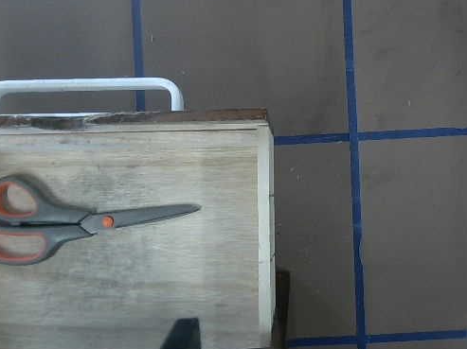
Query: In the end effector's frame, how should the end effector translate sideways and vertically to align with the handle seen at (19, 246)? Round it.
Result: Shift 26 centimeters left and 4 centimeters down.
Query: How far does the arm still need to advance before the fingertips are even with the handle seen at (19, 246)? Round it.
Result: That'd be 23 centimeters.
